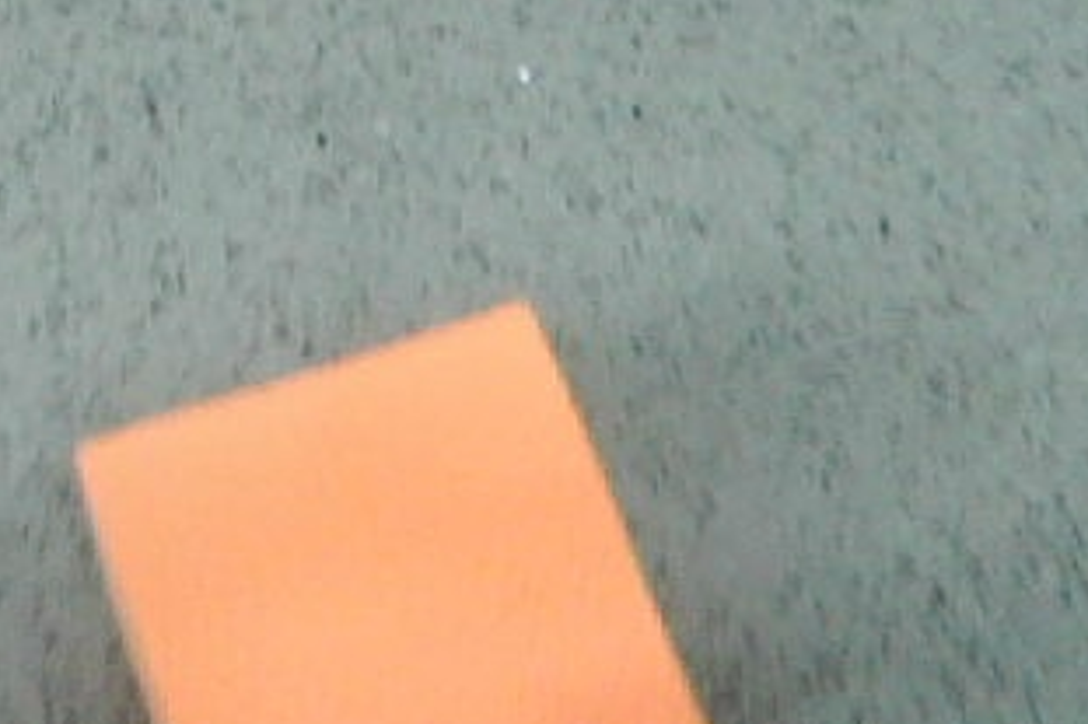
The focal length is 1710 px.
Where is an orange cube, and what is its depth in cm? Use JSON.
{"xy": [404, 655], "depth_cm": 19.5}
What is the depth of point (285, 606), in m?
0.196
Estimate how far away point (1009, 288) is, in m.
0.286
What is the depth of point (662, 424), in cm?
27.5
